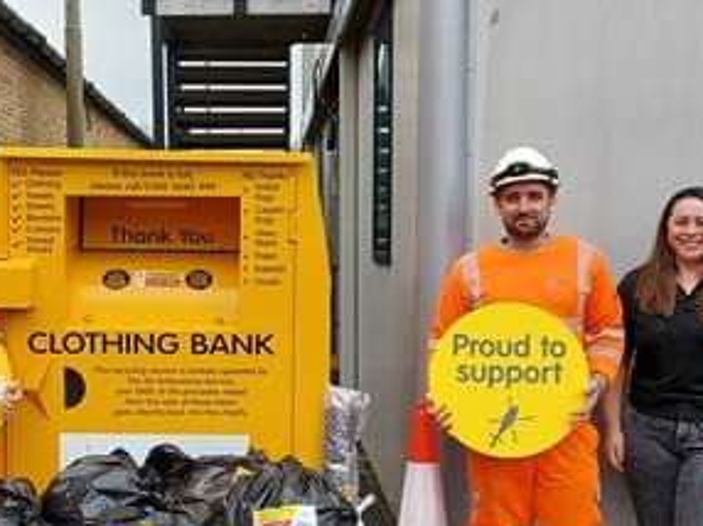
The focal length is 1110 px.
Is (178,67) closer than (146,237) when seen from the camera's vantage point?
No

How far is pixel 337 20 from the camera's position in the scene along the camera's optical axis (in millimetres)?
8659

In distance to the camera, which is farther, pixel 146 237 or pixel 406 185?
pixel 406 185

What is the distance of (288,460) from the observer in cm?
357

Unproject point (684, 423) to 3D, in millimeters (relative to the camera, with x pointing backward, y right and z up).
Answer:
(-3662, 1074, -529)

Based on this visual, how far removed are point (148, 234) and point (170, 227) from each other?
0.09m

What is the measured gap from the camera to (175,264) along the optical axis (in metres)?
4.06

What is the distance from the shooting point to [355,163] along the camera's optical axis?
336 inches

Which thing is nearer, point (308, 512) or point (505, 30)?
point (308, 512)

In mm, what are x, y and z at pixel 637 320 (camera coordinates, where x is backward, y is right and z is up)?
(-3785, 947, -200)

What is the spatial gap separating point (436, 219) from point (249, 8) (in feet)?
23.7

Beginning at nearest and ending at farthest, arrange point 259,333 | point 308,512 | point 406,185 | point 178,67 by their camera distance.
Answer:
point 308,512 < point 259,333 < point 406,185 < point 178,67

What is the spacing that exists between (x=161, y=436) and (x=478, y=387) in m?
1.16

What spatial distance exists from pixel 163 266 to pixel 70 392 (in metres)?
0.57

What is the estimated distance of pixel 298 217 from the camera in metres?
3.92

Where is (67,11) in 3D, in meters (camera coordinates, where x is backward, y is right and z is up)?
(-12.29, -3.14, 2.76)

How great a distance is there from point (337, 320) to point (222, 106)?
165 inches

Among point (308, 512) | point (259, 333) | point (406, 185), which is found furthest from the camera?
point (406, 185)

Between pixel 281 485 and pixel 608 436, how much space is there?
1.22 m

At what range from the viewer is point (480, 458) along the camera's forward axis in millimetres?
3757

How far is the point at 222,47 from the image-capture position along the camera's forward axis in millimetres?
12702

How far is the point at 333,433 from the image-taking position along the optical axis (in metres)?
3.99

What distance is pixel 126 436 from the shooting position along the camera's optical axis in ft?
12.8
